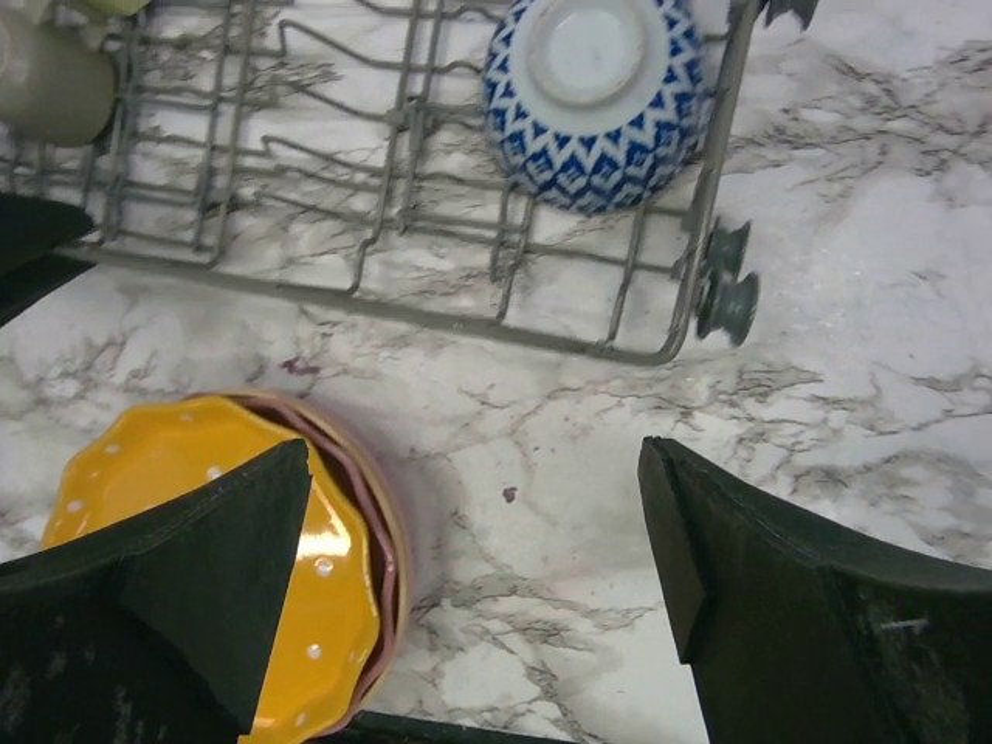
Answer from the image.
- end effector lateral offset to the orange white-dotted scalloped plate at [160, 453]: 17.9 centimeters left
- the patterned bowl at [594, 89] horizontal side vs hand: right
